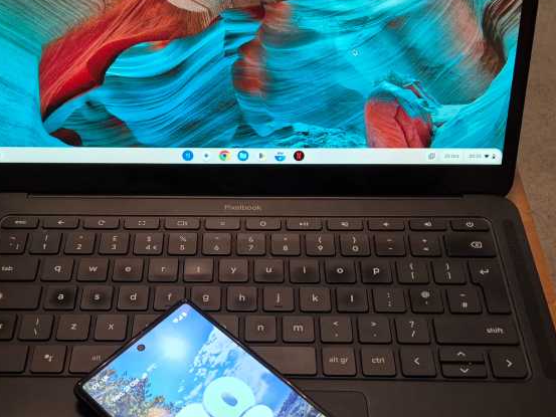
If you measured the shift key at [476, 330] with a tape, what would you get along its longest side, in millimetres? 42 mm.
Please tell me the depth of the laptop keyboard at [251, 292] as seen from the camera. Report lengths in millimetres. 638 mm.
